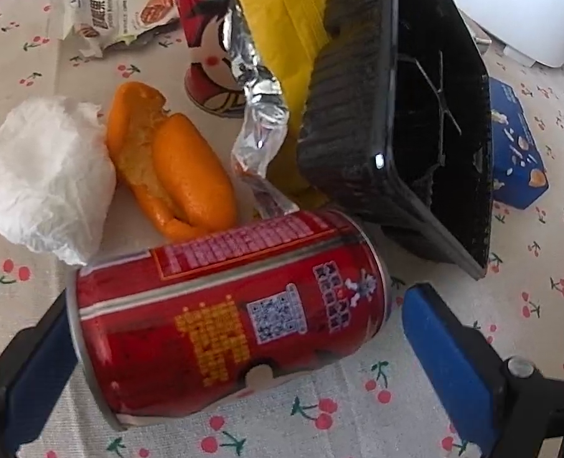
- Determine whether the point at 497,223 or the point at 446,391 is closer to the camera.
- the point at 446,391
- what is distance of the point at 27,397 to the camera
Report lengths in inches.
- around 2.6 in
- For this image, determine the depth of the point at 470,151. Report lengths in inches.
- around 6.4 in
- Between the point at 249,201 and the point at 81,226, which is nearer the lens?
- the point at 81,226
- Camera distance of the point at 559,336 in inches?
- around 6.2 in
